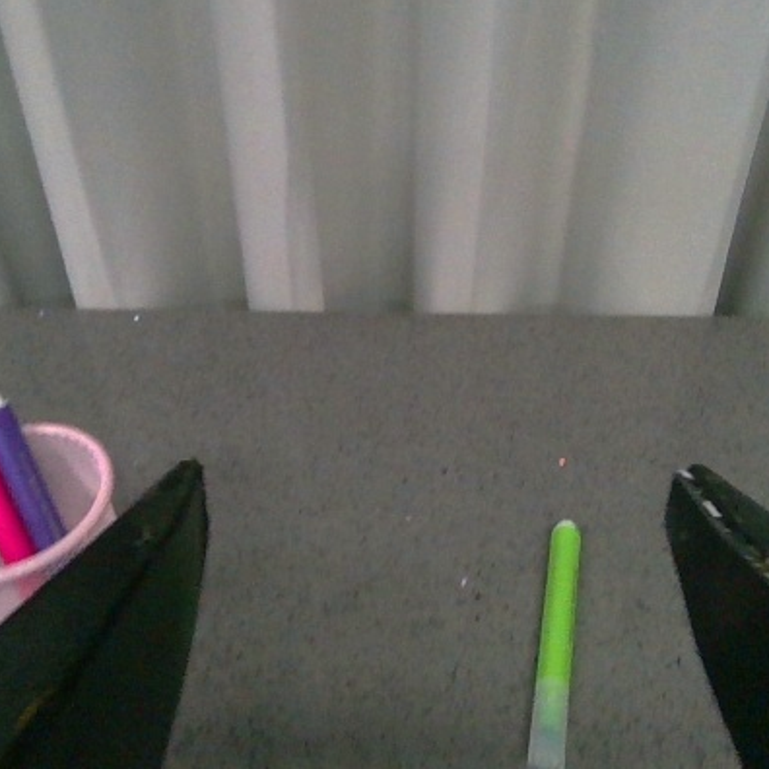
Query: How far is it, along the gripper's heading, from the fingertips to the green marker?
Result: 12.3 cm forward.
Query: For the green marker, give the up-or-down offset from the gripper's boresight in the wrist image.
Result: Estimate: 25.4 cm down.
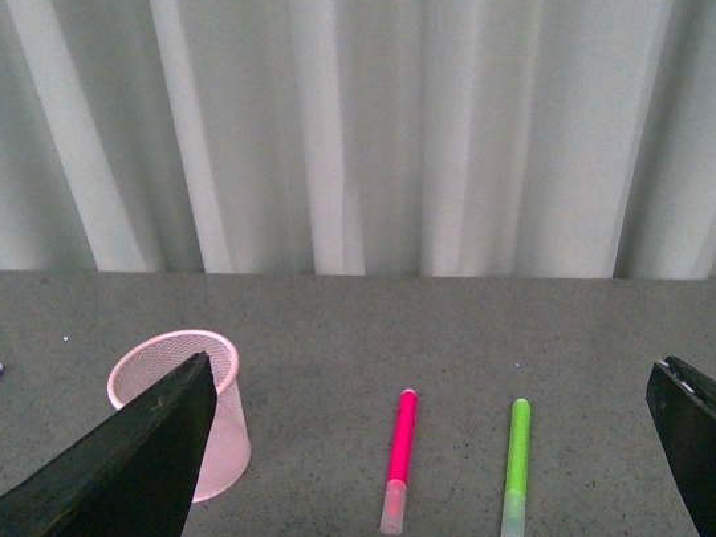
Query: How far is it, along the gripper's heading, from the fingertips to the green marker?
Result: 24.3 cm forward.
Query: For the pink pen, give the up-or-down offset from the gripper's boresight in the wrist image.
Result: Estimate: 26.8 cm down.
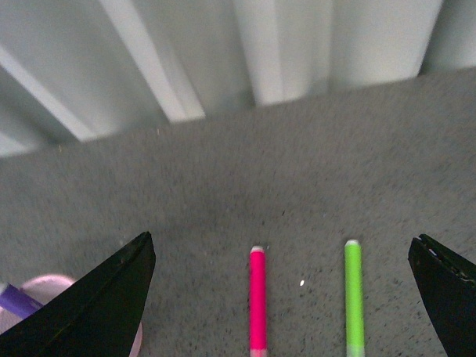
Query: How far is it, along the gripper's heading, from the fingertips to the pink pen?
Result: 15.7 cm forward.
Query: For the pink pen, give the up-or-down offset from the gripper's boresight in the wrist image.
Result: Estimate: 17.6 cm down.
